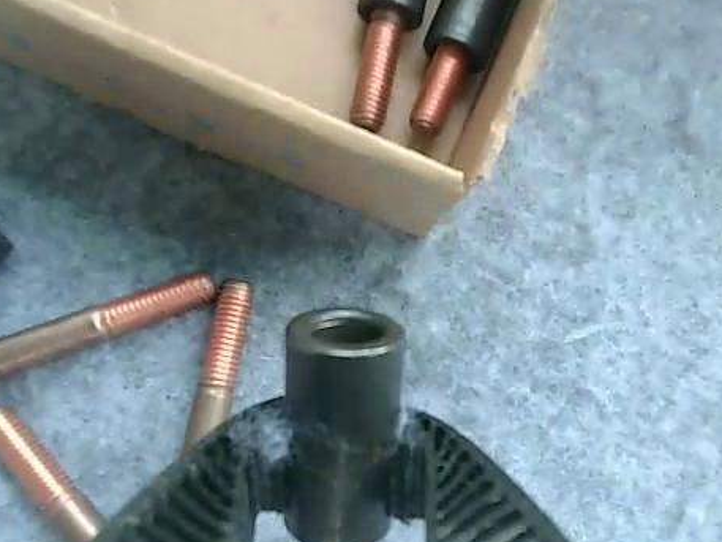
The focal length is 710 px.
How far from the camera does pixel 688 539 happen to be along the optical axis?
7.37 inches

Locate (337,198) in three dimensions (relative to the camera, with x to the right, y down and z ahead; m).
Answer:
(-0.006, -0.019, 0.189)

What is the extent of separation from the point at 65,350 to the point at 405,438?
0.342 ft

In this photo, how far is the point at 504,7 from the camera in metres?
0.191

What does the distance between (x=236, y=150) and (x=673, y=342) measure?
0.129 meters

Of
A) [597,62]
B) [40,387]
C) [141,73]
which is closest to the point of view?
[141,73]

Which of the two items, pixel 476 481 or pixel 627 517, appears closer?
pixel 476 481

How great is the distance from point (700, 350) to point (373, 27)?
0.125m

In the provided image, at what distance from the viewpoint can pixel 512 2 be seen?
7.63 inches

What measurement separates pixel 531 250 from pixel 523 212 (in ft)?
0.036

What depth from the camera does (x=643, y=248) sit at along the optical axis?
198 mm

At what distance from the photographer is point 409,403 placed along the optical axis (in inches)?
7.43

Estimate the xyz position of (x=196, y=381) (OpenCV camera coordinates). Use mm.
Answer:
(-43, 29, 186)

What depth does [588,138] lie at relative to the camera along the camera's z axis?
0.663 feet

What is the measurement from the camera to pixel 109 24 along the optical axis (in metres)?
0.143

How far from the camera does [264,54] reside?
0.199 metres

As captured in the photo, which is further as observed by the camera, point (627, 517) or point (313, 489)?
point (627, 517)

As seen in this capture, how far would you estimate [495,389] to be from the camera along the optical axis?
0.190 metres

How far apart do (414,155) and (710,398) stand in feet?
0.374

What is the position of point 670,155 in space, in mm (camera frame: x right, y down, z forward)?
(88, -33, 203)

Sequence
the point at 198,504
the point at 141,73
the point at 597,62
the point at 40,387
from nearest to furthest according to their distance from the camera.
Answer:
1. the point at 198,504
2. the point at 141,73
3. the point at 40,387
4. the point at 597,62

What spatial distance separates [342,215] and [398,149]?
0.173ft

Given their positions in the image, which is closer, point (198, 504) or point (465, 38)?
point (198, 504)
